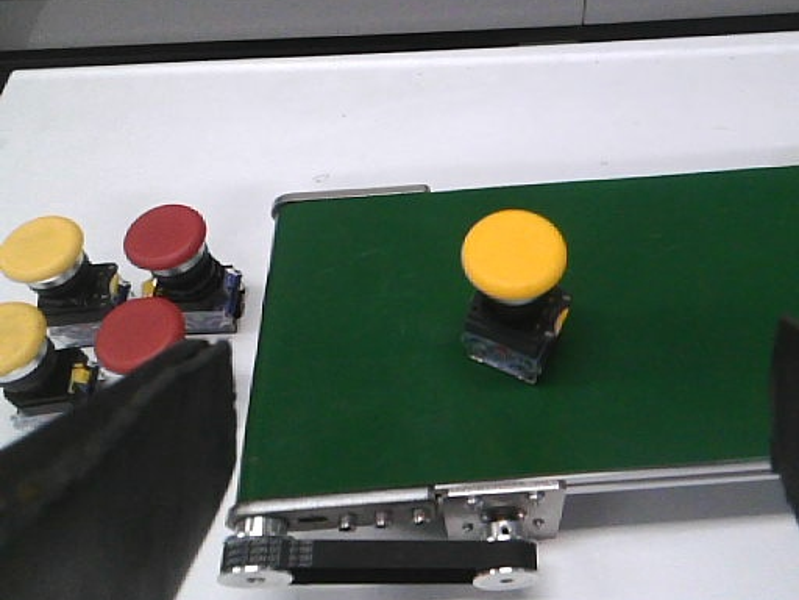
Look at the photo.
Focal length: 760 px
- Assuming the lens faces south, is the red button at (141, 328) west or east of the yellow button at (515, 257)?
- East.
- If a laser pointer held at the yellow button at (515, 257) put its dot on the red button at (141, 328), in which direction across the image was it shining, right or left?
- Left.
